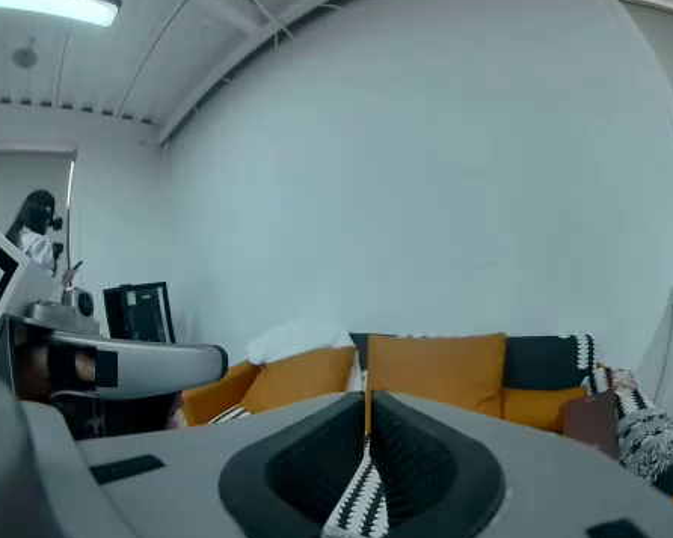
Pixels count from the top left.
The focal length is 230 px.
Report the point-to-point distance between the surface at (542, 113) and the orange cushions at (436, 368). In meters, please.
approx 1.074 m
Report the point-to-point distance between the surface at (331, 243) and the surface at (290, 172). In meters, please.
approx 0.511 m
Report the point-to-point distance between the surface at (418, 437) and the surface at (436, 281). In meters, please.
approx 0.895 m
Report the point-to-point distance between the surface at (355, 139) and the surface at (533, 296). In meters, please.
approx 1.055 m
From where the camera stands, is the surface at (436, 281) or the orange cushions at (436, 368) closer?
The orange cushions at (436, 368) is in front.
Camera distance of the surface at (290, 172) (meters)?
It's about 1.278 m away.
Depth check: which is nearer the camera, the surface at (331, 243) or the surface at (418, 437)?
Closer: the surface at (418, 437)
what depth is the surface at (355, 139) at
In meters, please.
Looks like 1.045 m.
